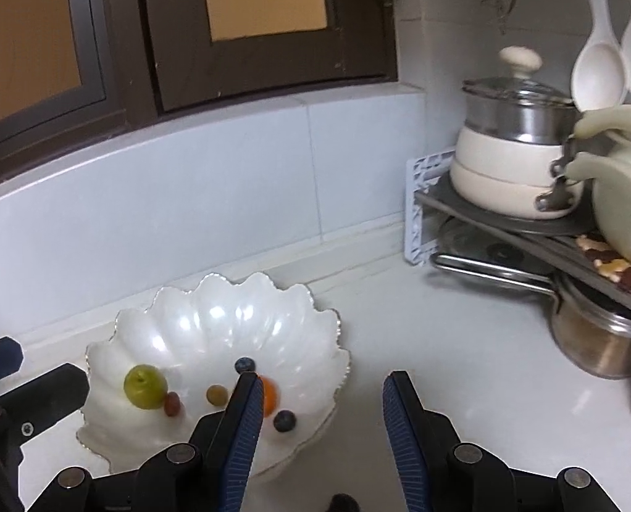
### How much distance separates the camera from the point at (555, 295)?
Roughly 370 millimeters from the viewpoint.

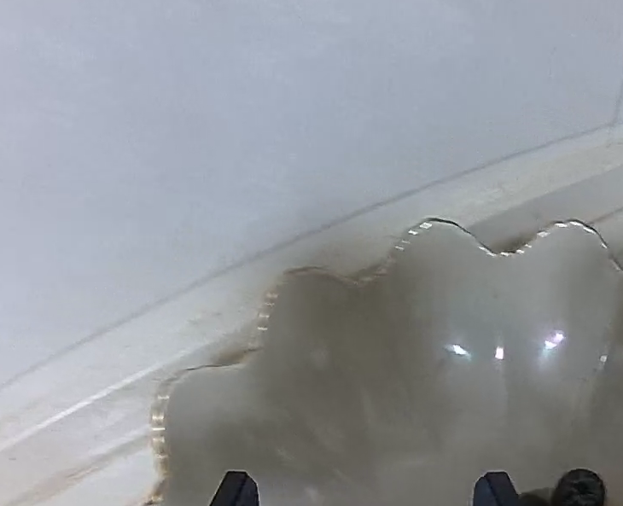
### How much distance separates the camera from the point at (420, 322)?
Roughly 211 millimeters from the viewpoint.

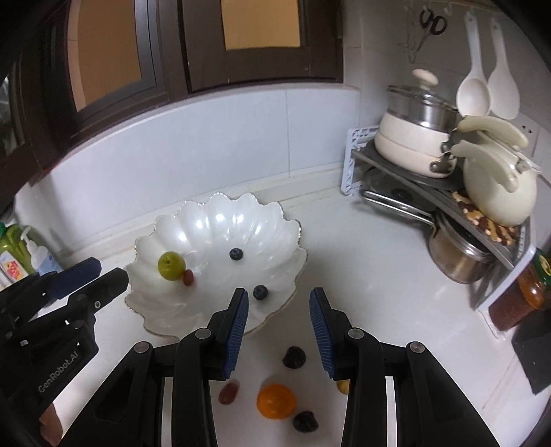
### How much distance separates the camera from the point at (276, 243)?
Roughly 339 millimeters from the viewpoint.

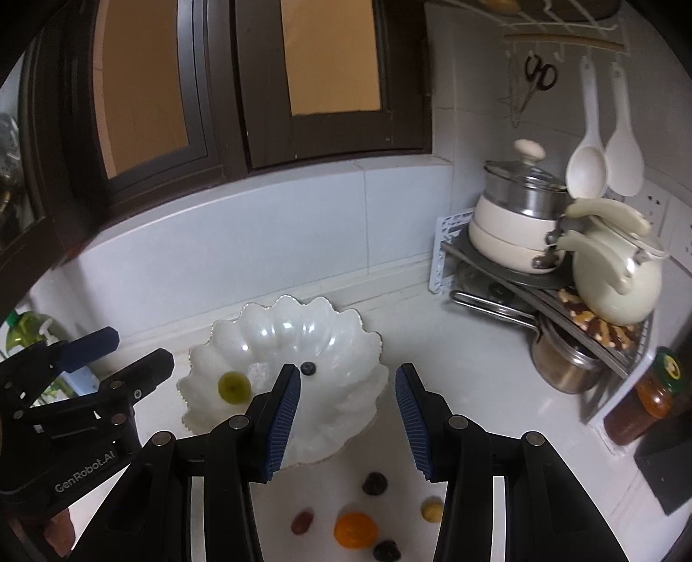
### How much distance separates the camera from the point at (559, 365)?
Roughly 291 millimeters from the viewpoint.

